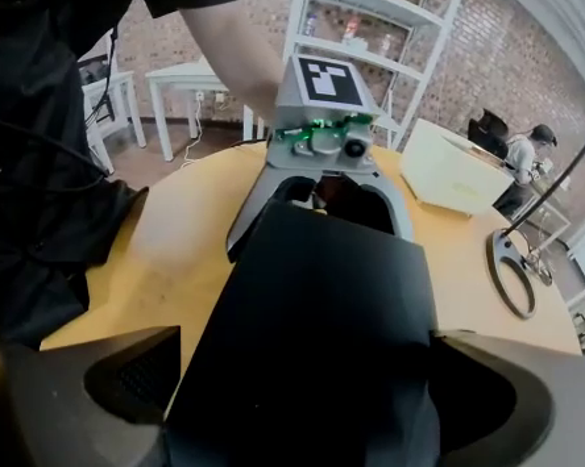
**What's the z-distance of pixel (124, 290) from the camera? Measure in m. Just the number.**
0.164

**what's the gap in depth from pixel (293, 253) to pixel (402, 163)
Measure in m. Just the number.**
0.283

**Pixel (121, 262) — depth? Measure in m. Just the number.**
0.181

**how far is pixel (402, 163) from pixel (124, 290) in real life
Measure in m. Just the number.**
0.513

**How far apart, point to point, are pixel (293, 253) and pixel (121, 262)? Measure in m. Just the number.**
0.205

